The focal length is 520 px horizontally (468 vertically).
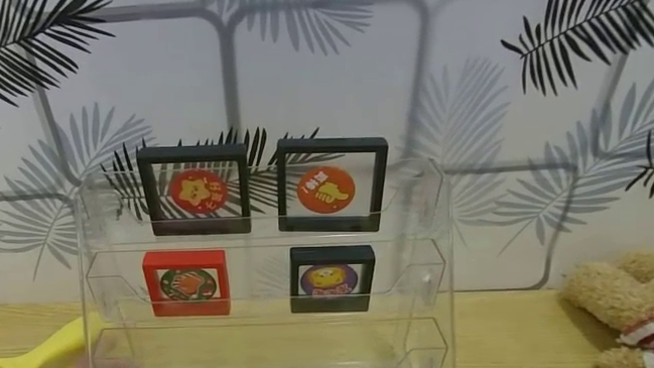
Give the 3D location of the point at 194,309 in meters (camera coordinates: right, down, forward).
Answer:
(-0.120, 0.126, 0.452)

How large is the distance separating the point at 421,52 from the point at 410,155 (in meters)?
0.12

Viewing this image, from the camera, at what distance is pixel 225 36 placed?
0.52m

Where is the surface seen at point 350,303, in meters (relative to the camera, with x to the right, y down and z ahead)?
(0.021, 0.120, 0.466)

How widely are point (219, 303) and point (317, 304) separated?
0.09 m

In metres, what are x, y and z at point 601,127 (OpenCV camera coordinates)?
(0.291, -0.062, 0.630)

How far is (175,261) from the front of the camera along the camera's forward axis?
421mm

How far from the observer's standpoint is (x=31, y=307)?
2.127ft

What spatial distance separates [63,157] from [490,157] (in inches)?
18.74

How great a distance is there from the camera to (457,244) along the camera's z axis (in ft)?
2.23

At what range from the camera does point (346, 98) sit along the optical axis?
0.57 m

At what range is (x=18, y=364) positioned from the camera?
1.582 ft

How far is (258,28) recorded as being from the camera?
52.1 cm

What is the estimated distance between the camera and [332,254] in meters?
0.44

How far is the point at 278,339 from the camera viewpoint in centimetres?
60.2
